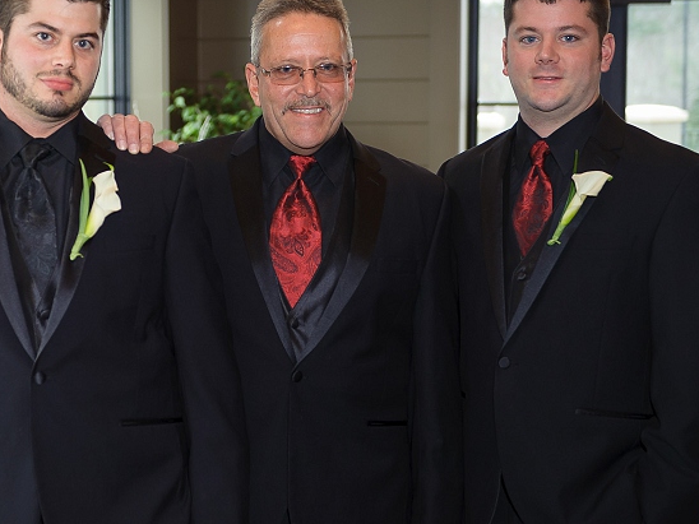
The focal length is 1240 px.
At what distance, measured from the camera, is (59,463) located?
5.92 ft

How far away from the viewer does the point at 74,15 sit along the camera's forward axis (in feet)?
5.99

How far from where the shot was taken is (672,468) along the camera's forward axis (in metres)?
2.10

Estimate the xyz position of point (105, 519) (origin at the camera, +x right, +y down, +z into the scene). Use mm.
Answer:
(-364, 385, 1820)

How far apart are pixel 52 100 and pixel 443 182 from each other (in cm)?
76

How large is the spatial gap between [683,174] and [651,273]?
18cm

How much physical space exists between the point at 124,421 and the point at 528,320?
2.39 feet

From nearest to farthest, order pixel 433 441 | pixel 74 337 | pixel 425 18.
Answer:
pixel 74 337
pixel 433 441
pixel 425 18

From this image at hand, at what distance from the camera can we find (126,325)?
1852 mm

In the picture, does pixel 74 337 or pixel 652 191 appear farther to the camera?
pixel 652 191

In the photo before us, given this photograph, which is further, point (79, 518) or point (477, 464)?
point (477, 464)

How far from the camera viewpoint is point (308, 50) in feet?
6.99

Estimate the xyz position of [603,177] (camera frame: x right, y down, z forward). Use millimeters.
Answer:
(434, -144, 2154)

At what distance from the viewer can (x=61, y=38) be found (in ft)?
5.96

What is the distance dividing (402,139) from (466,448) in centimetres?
431

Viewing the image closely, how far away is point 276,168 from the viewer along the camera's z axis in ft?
7.19

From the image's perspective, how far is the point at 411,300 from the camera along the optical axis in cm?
216

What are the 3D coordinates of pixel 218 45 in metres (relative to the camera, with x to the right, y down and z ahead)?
(-0.70, -1.16, 6.63)

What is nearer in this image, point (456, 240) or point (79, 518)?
point (79, 518)

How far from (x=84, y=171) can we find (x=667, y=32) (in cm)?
524

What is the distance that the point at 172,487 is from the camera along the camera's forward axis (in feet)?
6.17

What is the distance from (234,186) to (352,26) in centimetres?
433

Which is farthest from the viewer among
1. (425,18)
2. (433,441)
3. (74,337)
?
(425,18)
